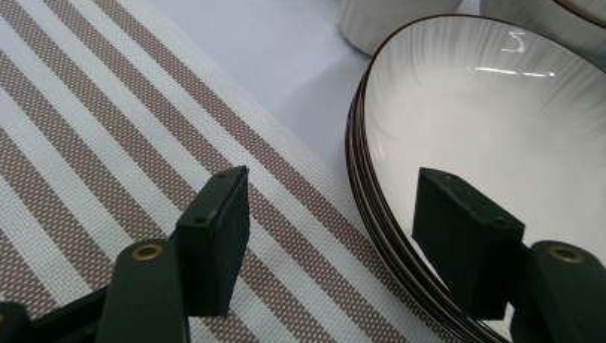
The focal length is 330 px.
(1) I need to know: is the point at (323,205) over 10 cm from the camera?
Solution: Yes
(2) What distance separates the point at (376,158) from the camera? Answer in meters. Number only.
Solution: 0.162
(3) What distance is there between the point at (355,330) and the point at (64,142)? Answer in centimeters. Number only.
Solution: 16.0
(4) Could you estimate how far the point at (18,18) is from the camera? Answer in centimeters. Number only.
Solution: 18.2
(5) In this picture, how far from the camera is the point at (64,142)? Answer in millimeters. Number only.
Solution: 154
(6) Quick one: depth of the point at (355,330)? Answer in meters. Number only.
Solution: 0.139
